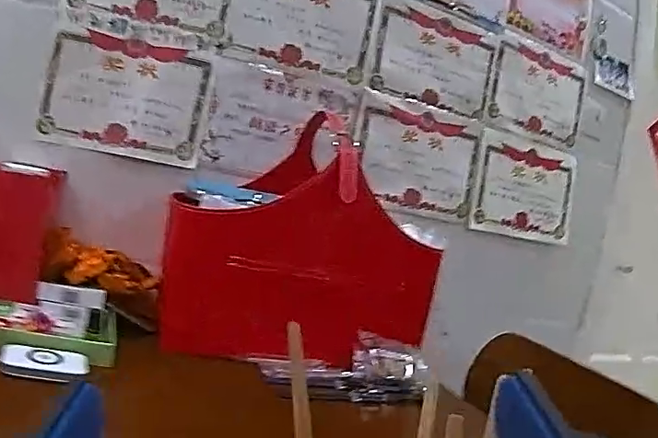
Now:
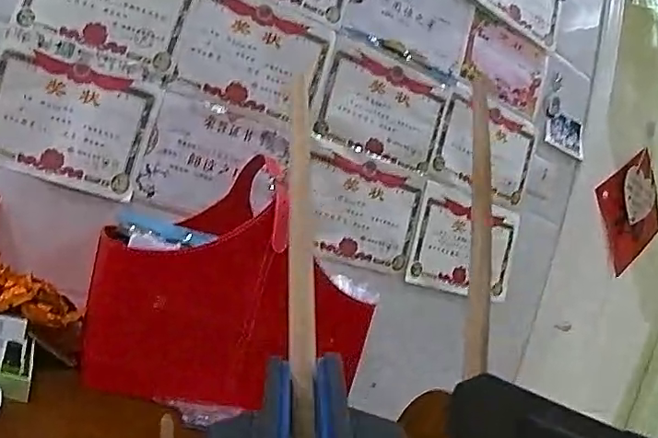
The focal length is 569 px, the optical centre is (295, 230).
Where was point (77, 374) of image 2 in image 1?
[157, 337]
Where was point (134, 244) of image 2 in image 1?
[204, 206]
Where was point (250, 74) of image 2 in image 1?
[302, 35]
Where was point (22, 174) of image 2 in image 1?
[87, 150]
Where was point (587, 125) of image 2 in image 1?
[635, 65]
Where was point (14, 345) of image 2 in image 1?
[96, 313]
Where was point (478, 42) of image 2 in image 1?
out of view
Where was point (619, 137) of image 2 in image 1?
out of view
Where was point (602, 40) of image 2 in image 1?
out of view
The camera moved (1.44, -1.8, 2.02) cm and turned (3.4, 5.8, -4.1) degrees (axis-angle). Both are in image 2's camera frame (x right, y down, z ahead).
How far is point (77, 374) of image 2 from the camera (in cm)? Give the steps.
Same point in image 1: (157, 337)
Lens distortion: too large to triangulate
Estimated depth ≈ 73.8 cm
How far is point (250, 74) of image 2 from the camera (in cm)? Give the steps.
Same point in image 1: (302, 35)
Lens distortion: too large to triangulate
Estimated depth ≈ 93.8 cm
